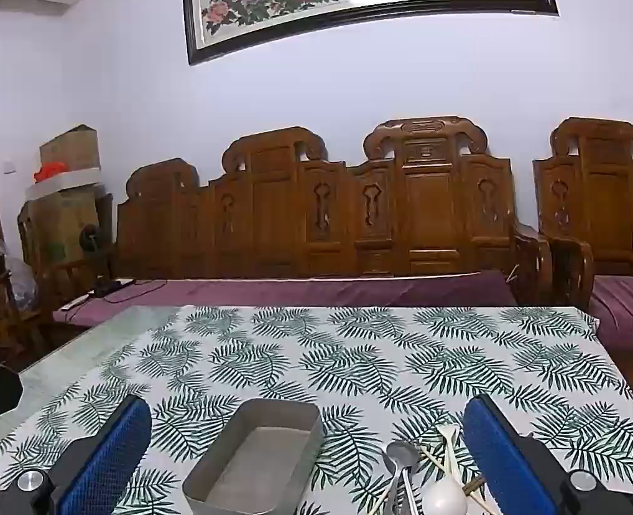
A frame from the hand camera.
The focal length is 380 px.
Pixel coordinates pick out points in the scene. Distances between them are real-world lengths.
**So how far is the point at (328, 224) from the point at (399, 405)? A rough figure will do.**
4 feet

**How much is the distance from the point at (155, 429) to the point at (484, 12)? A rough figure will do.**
6 feet

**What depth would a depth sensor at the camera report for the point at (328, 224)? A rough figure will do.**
6 feet

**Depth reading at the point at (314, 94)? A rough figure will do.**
5 feet

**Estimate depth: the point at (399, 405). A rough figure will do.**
2 feet

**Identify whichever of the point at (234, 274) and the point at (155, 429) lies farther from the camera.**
the point at (234, 274)

